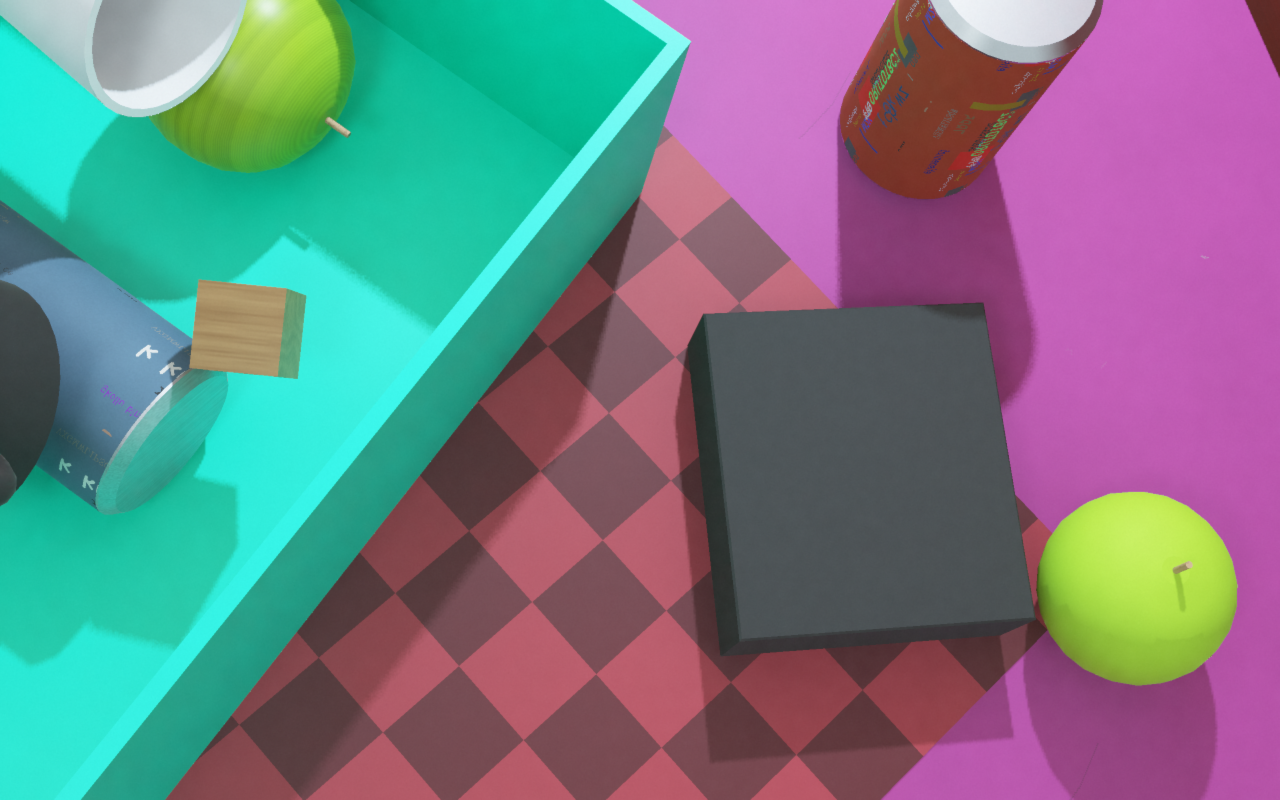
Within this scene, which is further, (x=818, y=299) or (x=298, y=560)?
(x=818, y=299)

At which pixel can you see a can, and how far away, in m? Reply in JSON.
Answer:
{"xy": [954, 86], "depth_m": 0.569}

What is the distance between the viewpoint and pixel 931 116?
59.2 cm

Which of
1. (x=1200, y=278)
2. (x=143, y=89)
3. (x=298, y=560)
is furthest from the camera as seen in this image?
(x=1200, y=278)

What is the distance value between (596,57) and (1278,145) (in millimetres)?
321

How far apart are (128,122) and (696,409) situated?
0.813 ft

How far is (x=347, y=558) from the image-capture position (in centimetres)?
56.7

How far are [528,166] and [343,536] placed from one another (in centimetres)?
18.1

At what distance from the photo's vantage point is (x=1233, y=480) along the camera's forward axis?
0.640m

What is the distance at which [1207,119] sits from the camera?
0.689 metres

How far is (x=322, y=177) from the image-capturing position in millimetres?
620

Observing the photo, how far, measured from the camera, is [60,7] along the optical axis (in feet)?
1.594

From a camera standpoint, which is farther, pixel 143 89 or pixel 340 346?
pixel 340 346

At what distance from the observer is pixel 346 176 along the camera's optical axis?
622 millimetres

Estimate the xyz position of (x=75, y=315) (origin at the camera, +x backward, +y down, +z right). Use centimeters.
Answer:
(-52.5, -2.8, -18.7)

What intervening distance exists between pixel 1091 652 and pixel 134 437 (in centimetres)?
34.0

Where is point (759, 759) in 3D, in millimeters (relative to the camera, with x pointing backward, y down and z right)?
(-579, 132, 44)

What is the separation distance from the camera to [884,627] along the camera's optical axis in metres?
0.561
